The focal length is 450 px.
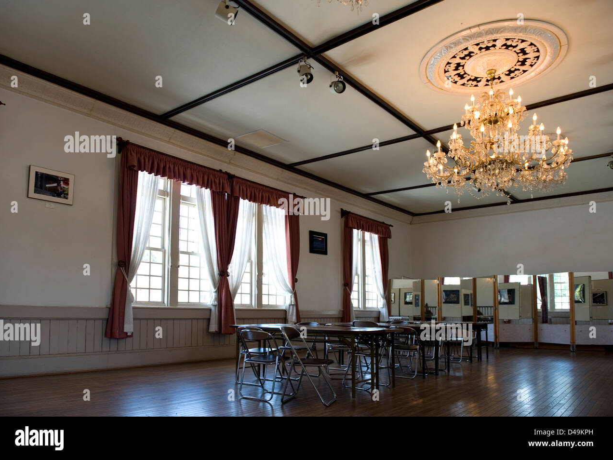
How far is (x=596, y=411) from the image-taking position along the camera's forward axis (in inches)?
173

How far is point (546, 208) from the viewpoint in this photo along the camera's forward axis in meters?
12.2

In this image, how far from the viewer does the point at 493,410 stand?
14.6ft

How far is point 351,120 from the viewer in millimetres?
7219

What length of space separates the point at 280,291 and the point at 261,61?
5278mm

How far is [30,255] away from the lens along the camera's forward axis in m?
5.76

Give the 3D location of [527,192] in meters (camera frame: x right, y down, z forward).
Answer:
(5.54, -0.95, 11.37)

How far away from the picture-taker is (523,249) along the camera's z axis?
12532 mm

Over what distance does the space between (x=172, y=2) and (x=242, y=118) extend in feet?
9.42

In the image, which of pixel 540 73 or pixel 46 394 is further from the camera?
pixel 540 73

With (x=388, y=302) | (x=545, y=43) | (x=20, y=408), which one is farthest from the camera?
(x=388, y=302)

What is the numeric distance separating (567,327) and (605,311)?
0.89 metres

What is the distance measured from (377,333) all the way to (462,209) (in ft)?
30.7

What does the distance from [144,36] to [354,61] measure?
2428mm

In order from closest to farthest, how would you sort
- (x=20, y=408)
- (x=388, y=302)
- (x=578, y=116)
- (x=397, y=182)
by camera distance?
(x=20, y=408), (x=578, y=116), (x=397, y=182), (x=388, y=302)

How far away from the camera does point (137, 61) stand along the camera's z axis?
5540 mm

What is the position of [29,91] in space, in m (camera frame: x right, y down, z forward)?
(-3.60, -1.80, 5.86)

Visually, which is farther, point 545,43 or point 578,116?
point 578,116

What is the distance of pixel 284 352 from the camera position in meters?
5.08

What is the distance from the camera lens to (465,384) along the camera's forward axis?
19.6 ft

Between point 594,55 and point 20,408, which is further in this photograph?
point 594,55

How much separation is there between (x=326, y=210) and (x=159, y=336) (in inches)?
207

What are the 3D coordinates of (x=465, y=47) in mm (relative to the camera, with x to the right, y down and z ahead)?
(1794, -2049, 5107)
